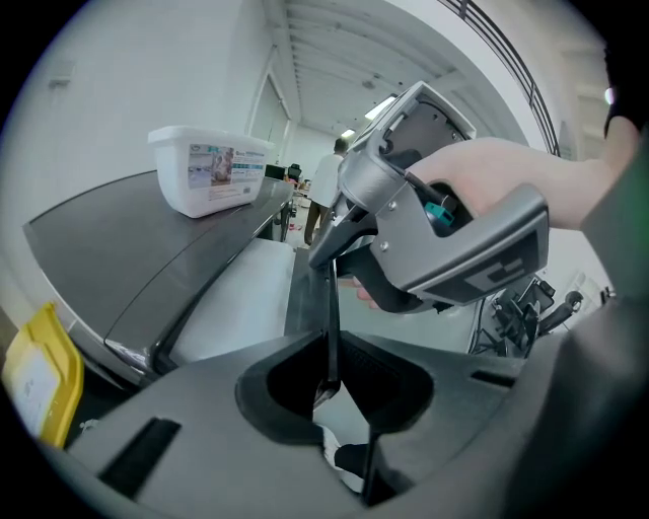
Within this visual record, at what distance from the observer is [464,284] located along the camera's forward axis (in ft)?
0.20

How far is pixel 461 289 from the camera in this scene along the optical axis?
0.211ft

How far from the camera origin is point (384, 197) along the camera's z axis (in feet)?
0.30

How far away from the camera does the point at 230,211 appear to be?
0.604ft

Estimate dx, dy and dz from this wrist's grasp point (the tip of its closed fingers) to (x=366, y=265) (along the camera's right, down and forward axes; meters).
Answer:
(0.031, -0.046, 0.036)

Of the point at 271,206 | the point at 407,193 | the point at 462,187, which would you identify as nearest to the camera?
the point at 462,187

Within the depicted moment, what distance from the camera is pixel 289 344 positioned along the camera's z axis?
0.218 ft

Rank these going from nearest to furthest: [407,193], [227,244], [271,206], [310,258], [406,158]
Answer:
1. [407,193]
2. [406,158]
3. [227,244]
4. [310,258]
5. [271,206]

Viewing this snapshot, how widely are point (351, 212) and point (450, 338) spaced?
1.97 m

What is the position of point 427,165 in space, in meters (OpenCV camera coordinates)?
(0.068, -0.062, 0.083)

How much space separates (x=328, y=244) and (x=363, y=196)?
61mm

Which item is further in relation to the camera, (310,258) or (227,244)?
(310,258)

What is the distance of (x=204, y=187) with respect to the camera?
129mm

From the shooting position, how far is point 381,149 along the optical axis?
8.9cm

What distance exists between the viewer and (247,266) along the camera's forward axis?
162 millimetres

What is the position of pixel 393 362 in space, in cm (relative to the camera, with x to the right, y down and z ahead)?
(2.6, 4.0, 4.9)

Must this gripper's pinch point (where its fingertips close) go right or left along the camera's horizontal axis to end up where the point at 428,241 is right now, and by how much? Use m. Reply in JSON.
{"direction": "right", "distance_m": 0.038}

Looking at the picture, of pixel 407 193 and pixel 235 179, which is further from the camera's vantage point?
pixel 235 179

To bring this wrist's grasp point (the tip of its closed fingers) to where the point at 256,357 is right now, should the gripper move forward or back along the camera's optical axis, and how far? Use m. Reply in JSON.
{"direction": "back", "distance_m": 0.058}

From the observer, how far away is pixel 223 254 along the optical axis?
115 millimetres

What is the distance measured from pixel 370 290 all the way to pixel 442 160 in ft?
0.39

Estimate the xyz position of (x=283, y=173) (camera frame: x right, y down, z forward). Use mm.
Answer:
(-843, -1648, 2737)

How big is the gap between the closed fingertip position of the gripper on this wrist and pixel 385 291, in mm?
54

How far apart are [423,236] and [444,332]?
1945 mm

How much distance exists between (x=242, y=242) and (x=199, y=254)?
43 mm

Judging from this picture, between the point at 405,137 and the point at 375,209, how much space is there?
0.07 meters

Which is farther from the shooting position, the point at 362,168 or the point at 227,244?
the point at 227,244
